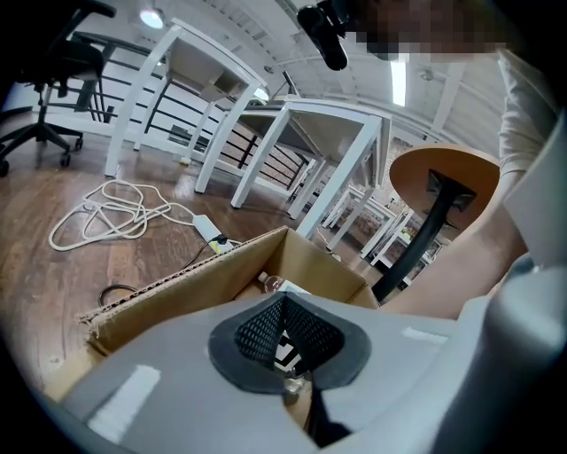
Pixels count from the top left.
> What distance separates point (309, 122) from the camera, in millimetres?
Around 677 mm.
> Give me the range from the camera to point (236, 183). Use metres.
Close to 1.405 m.
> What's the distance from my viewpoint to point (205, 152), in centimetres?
The camera is 142.6 cm from point (205, 152).
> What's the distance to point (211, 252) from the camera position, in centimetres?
Close to 40.7 cm.
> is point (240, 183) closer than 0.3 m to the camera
no
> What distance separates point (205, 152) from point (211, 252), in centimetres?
Just about 160.7 cm.
